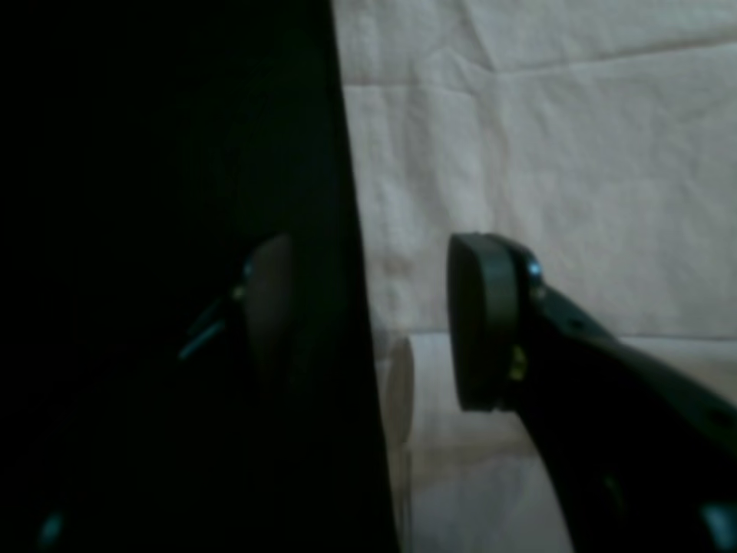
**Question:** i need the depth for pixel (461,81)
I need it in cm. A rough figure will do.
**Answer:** 18 cm

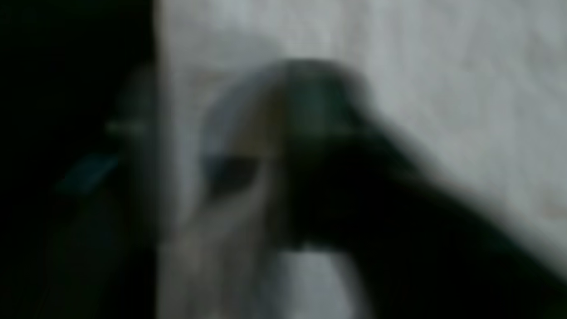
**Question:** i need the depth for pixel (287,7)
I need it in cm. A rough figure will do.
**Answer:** 10 cm

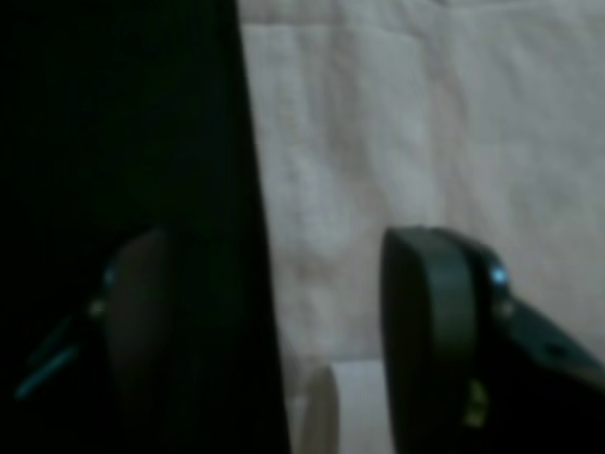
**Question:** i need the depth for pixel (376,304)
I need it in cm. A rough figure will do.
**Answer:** 17 cm

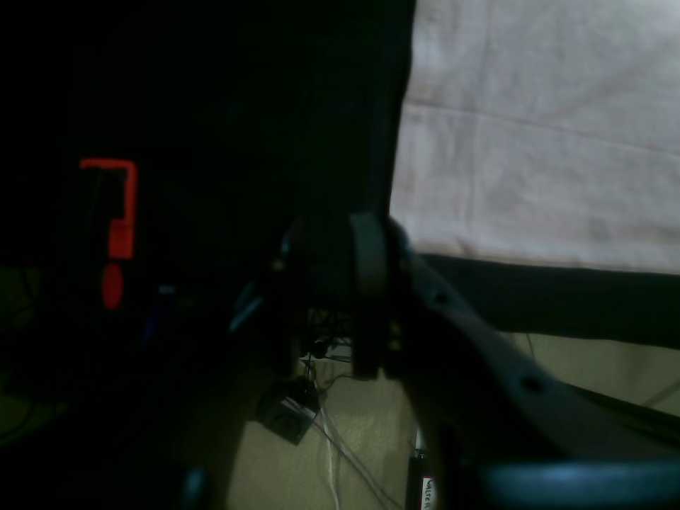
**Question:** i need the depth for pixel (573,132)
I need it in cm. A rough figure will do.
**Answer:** 25 cm

